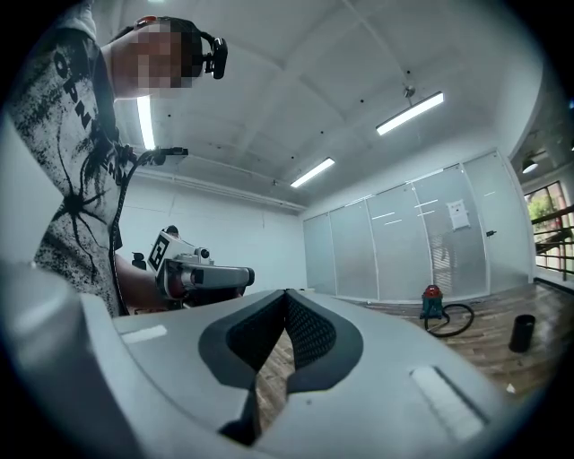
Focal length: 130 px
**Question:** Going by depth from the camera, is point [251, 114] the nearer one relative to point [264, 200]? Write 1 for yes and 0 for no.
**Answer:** 1

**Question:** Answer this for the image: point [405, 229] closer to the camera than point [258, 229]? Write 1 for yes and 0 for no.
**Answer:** 1

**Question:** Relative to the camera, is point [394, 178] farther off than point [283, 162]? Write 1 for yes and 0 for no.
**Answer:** 0

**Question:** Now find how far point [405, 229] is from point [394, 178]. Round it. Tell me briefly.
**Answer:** About 4 ft apart.

